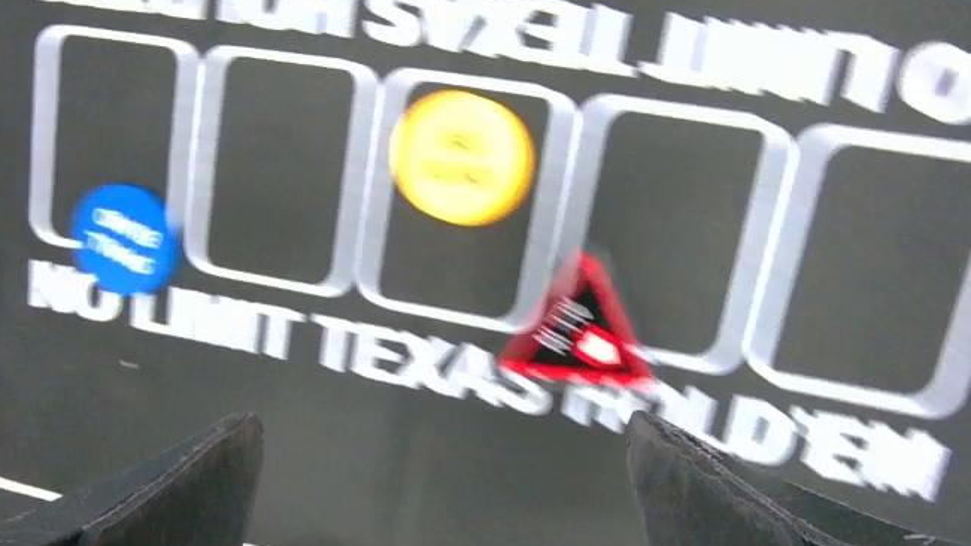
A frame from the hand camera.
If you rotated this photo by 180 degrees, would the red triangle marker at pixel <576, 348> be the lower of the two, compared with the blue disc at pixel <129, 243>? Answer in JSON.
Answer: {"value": "no"}
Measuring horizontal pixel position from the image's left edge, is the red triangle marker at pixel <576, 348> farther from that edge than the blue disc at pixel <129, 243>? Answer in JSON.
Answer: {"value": "yes"}
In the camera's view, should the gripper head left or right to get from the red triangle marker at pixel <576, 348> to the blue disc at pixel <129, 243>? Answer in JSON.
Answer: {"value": "left"}
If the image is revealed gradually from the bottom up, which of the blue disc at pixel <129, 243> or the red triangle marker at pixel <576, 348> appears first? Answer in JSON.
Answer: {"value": "the red triangle marker"}
